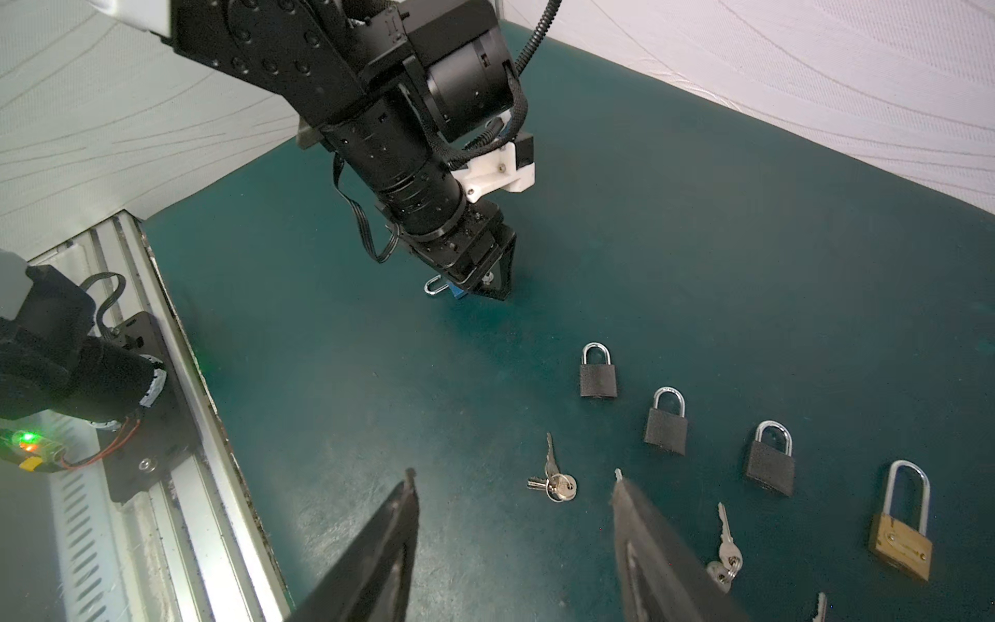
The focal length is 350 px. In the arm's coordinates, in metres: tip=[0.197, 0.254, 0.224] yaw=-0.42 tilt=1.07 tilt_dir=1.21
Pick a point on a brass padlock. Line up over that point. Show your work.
Brass padlock: pixel (900, 543)
Spot straight below the gripper: (538, 536)
Gap right in the picture ≈ 0.245 m
Gap up in the picture ≈ -0.007 m
Picture right, in the arm's axes = (cos(yaw), sin(yaw)) = (cos(-0.42), sin(-0.42)) = (0.913, -0.408)
Picture up, in the arm's axes = (-sin(yaw), cos(yaw)) = (0.408, 0.913)
Move = gap right × picture right + gap up × picture up = 0.245 × (0.913, -0.408) + (-0.007) × (0.408, 0.913) = (0.221, -0.106) m
Target = tip + move = (0.197, 0.254) + (0.221, -0.106) = (0.418, 0.148) m
Length of the move = √(0.221² + (-0.106)²) = 0.245 m
Already lined up (within 0.02 m)? 0.245 ≥ 0.02, so no
